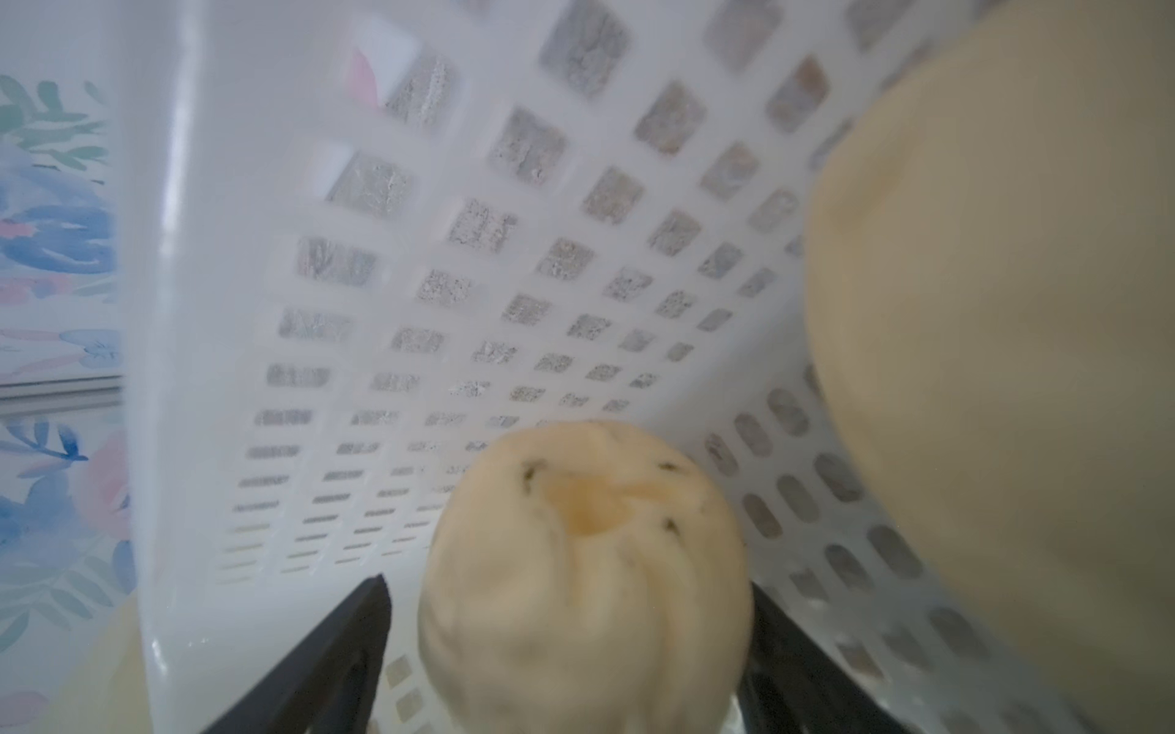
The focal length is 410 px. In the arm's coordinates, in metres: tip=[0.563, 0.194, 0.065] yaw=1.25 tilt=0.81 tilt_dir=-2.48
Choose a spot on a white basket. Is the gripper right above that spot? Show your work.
White basket: pixel (560, 95)
Where the gripper would land: (564, 601)
Gap right in the image ≈ 0.028 m
Gap up in the image ≈ 0.082 m
Image right, in the arm's axes = (cos(yaw), sin(yaw)) = (cos(1.25), sin(1.25)) = (0.315, 0.949)
Image up, in the arm's axes = (-sin(yaw), cos(yaw)) = (-0.949, 0.315)
Move = gap right × image right + gap up × image up = 0.028 × (0.315, 0.949) + 0.082 × (-0.949, 0.315) = (-0.069, 0.052) m
New position = tip + move = (0.563, 0.194) + (-0.069, 0.052) = (0.494, 0.246) m
Distance to move = √((-0.069)² + 0.052²) = 0.086 m
Lined up (within 0.02 m)? 0.086 ≥ 0.02, so no
